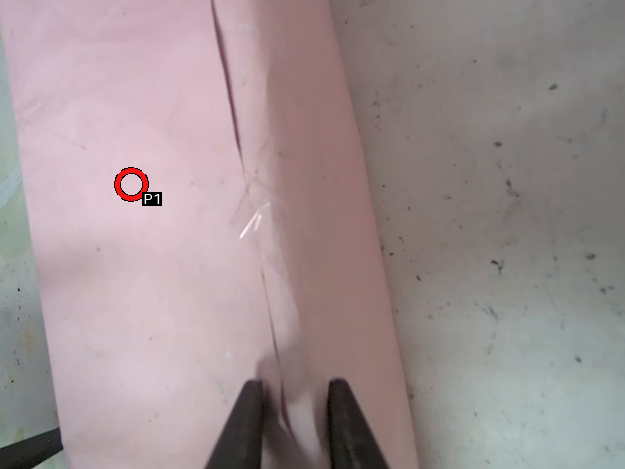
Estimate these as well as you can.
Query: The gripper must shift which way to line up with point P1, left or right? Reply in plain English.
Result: I'm going with left.
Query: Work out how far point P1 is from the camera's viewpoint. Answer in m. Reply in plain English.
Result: 0.119 meters from the camera.
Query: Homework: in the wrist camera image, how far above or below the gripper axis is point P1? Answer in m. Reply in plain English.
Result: Shift 0.036 meters up to line up.
